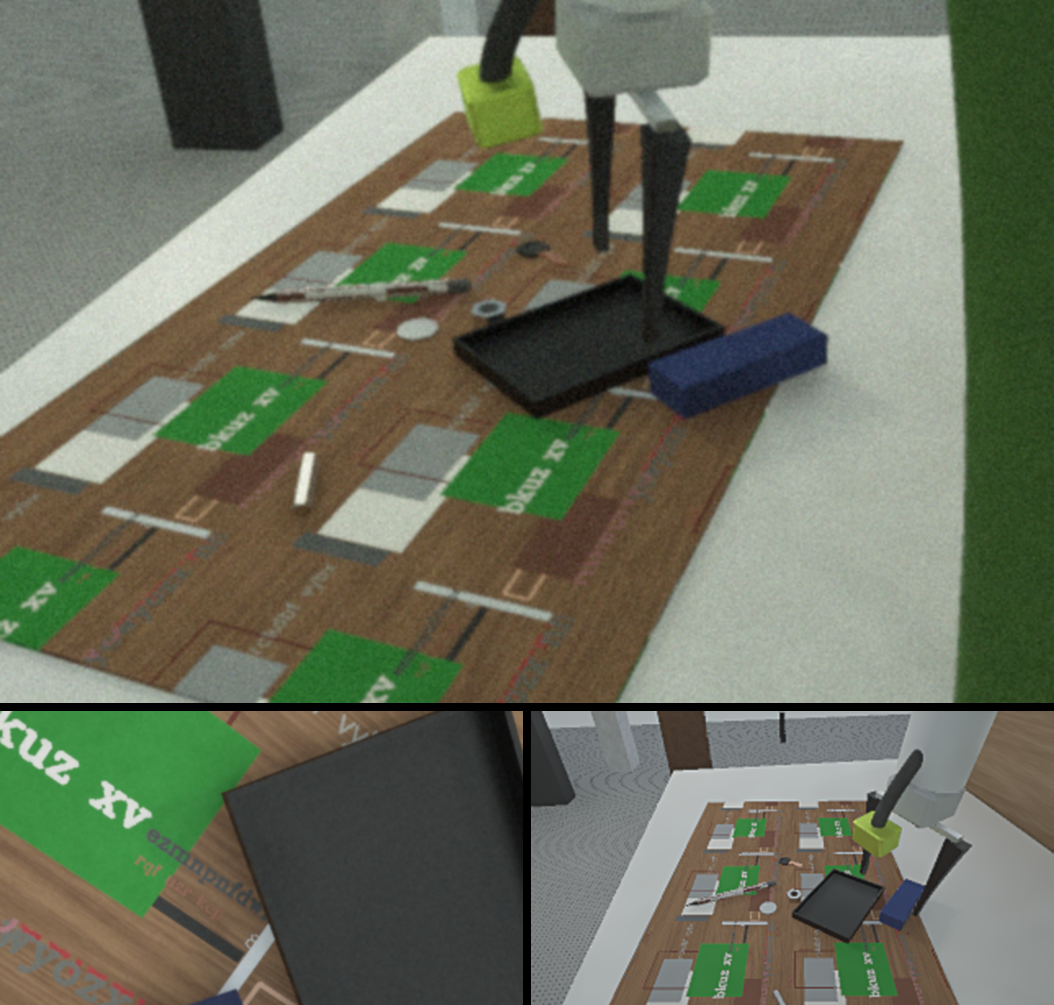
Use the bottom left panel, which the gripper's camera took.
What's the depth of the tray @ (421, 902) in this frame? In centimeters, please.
18 cm
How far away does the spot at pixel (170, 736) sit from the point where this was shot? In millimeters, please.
156 mm
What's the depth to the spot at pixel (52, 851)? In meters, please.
0.15 m
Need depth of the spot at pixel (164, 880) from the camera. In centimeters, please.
16 cm
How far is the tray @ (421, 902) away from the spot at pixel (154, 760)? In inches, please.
4 in
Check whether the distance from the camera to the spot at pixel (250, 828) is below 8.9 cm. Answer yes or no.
No
